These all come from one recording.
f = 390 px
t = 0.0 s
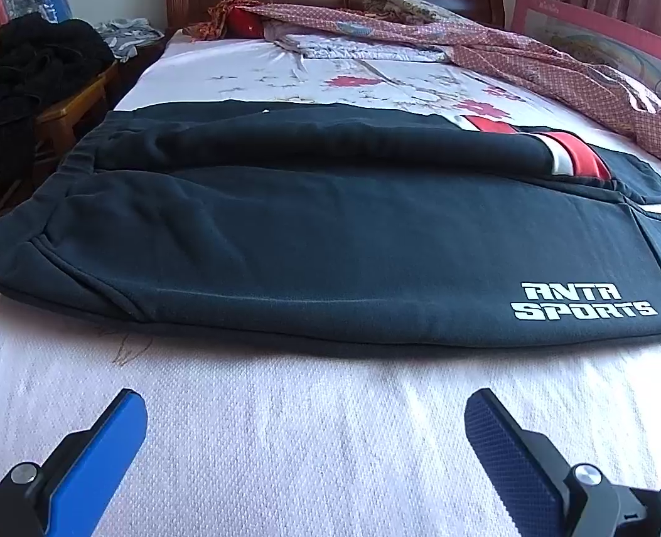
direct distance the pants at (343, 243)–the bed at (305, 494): 160 millimeters
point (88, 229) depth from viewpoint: 232 millimeters
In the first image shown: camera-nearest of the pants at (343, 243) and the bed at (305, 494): the bed
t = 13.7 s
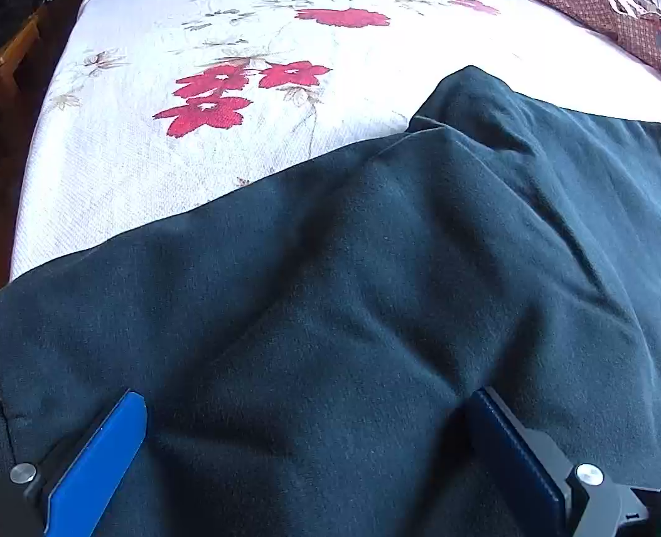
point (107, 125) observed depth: 209 millimeters
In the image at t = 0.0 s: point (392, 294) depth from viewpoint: 218 millimeters
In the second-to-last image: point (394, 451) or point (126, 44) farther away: point (126, 44)
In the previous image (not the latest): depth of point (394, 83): 671 millimeters
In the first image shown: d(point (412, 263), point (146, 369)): 167 millimeters
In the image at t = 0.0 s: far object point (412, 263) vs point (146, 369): point (412, 263)
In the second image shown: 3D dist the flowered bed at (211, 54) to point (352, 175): 217 millimeters
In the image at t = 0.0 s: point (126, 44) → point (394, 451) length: 1629 millimeters
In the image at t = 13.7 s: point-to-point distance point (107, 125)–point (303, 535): 249 millimeters
